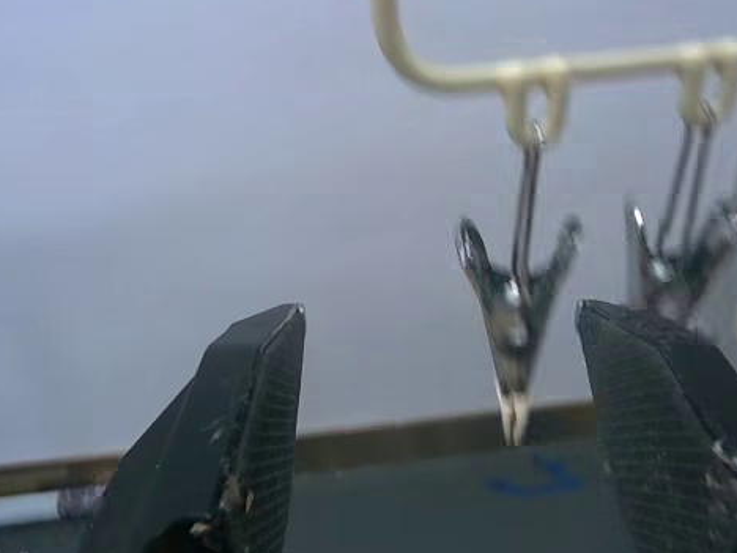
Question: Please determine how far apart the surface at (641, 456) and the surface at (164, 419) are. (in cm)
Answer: 6.0 cm

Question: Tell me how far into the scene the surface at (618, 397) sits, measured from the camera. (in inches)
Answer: 3.5 in

